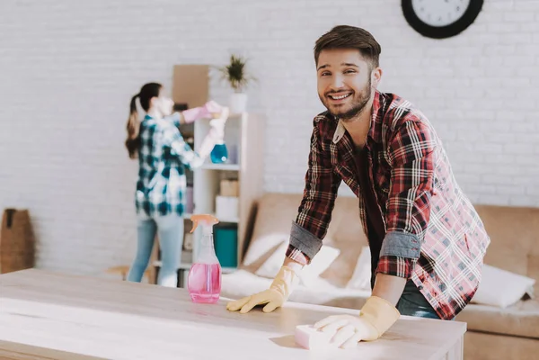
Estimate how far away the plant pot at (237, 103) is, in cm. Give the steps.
Edges: (238, 92), (238, 113)
Actual size ≈ 14.0 cm
Apparent size = 113 - 92 = 21 px
Focal length ≈ 690 px
Distance = focal length · actual size / apparent size = 690 · 14.0 / 21 = 460.0 cm
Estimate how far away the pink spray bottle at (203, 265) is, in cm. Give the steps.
Edges: (204, 214), (204, 303)
Actual size ≈ 26.6 cm
Apparent size = 303 - 214 = 89 px
Distance = focal length · actual size / apparent size = 690 · 26.6 / 89 = 206.2 cm
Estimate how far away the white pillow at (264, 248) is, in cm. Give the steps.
Edges: (242, 263), (289, 235)
Actual size ≈ 34.8 cm
Apparent size = √((289 - 242)² + (263 - 235)²) = 55 px
Distance = focal length · actual size / apparent size = 690 · 34.8 / 55 = 436.6 cm
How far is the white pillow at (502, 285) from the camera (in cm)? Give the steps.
Edges: (480, 281), (533, 297)
Actual size ≈ 29.2 cm
Apparent size = √((533 - 480)² + (297 - 281)²) = 55 px
Distance = focal length · actual size / apparent size = 690 · 29.2 / 55 = 366.3 cm
